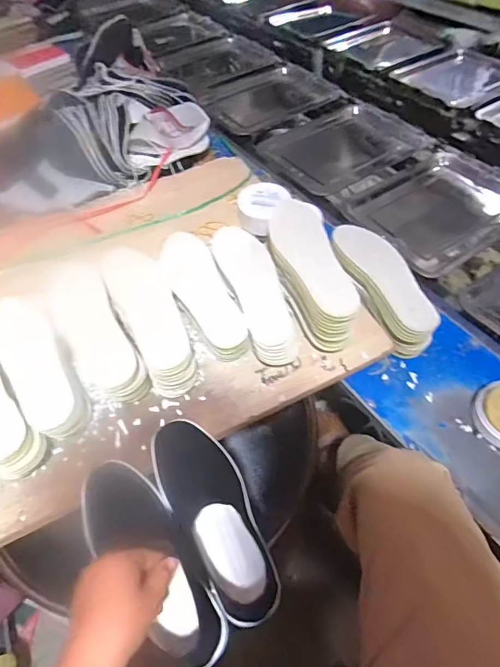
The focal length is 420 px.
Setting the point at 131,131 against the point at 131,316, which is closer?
the point at 131,316

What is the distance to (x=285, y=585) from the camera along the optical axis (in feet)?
3.357

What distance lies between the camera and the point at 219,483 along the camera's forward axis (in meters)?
0.564

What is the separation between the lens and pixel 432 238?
1.311 metres

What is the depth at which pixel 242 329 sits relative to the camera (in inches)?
25.04

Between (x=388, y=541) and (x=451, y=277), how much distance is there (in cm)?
131.7

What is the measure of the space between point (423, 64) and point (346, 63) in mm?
247

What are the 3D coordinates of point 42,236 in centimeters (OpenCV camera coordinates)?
(-41.4, -19.4, 84.5)

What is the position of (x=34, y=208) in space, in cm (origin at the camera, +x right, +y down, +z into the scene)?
(-45.0, -26.0, 88.3)

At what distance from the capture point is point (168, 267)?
703 mm

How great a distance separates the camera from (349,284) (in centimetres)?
65.6

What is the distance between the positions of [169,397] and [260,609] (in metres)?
0.303

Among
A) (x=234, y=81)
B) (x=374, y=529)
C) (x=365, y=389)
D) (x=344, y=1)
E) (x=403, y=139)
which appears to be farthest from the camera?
(x=344, y=1)

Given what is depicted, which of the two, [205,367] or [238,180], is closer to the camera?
[205,367]

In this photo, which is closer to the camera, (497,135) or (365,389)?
(365,389)

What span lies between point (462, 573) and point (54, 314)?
0.647 m

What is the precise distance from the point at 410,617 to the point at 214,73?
5.348 ft

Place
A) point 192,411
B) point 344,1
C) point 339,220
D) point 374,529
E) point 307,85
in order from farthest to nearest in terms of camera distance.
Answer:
1. point 344,1
2. point 307,85
3. point 339,220
4. point 192,411
5. point 374,529

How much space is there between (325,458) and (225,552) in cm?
52.2

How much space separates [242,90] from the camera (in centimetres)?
143.0

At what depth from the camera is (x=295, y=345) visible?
669mm

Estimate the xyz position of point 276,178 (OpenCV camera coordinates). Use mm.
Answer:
(65, -381, 1043)

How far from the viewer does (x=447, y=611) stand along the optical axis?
17.97 inches
